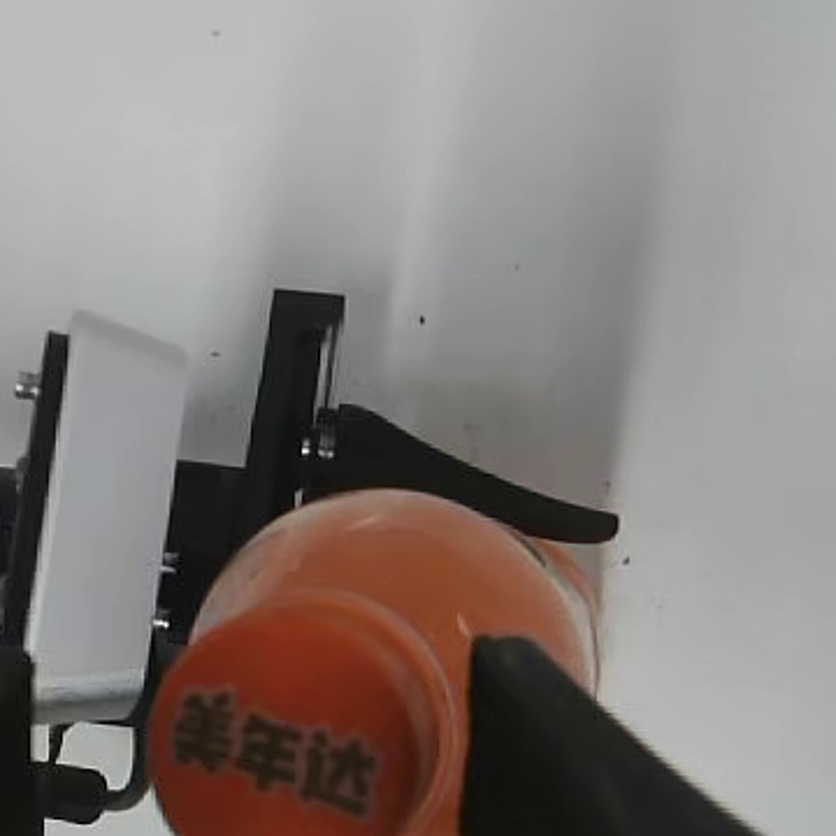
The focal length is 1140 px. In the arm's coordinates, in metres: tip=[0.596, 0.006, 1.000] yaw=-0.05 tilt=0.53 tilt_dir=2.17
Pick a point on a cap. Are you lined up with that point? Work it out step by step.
Cap: pixel (277, 758)
Where the gripper would land: (254, 737)
Offset right in the picture: about 0.005 m
Offset up in the picture: about 0.000 m
Picture right, in the arm's axes = (cos(yaw), sin(yaw)) = (cos(-0.05), sin(-0.05)) = (0.999, -0.050)
Picture up, in the arm's axes = (-sin(yaw), cos(yaw)) = (0.050, 0.999)
Move = offset right * picture right + offset up * picture up = 0.005 * (0.999, -0.050) + 0.000 * (0.050, 0.999) = (0.005, 0.000) m
Target = tip + move = (0.596, 0.006) + (0.005, 0.000) = (0.601, 0.006) m
Length of the move = sqrt(0.005^2 + 0.000^2) = 0.005 m
Lined up (within 0.02 m)? 0.005 < 0.02, so yes
